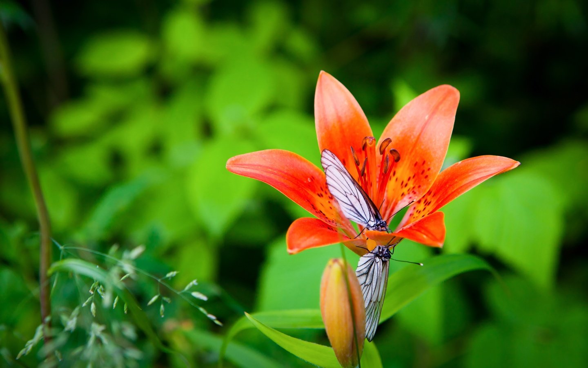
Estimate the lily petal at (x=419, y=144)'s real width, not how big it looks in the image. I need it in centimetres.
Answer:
2.7 cm
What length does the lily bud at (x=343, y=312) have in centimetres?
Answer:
3.5 cm
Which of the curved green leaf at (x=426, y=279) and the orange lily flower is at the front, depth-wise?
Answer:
The curved green leaf
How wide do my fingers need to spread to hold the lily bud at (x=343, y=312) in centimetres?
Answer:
1.4 cm
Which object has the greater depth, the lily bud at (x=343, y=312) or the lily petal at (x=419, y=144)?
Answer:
The lily petal
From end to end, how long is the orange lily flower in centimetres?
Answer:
11.7 cm
